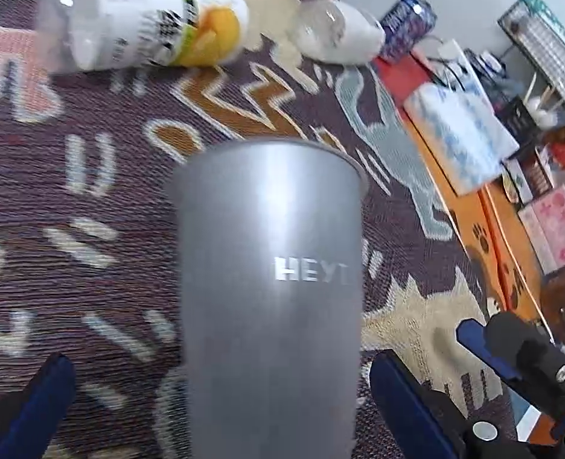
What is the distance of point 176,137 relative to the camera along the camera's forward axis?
0.686ft

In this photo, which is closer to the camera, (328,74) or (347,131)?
(347,131)

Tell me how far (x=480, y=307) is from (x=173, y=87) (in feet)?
1.06

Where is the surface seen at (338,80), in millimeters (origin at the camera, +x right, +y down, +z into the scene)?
(63, -156, 368)

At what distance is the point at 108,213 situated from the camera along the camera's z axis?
163 mm

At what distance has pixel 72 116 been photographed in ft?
0.57

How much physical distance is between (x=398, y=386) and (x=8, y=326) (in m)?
0.14

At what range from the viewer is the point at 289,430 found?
0.344ft

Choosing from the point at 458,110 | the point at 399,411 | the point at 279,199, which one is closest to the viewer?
the point at 399,411

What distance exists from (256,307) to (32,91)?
0.18m

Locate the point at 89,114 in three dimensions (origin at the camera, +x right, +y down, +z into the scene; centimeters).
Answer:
(-10.6, -6.7, 18.2)

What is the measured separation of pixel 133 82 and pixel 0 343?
0.571 ft

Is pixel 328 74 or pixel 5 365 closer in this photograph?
pixel 5 365

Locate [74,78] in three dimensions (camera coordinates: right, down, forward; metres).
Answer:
(-0.122, -0.095, 0.187)

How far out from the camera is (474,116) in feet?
1.34

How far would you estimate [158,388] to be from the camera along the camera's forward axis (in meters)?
0.14

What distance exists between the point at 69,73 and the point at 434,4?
1.08 m

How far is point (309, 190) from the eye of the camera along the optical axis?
12.4 centimetres

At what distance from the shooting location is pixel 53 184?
0.15 metres

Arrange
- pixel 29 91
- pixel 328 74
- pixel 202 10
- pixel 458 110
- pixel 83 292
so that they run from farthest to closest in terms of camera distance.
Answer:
pixel 458 110 > pixel 328 74 > pixel 202 10 > pixel 29 91 > pixel 83 292

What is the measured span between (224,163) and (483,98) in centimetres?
73.0

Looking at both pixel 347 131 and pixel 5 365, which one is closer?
pixel 5 365

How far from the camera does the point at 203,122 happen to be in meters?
0.23
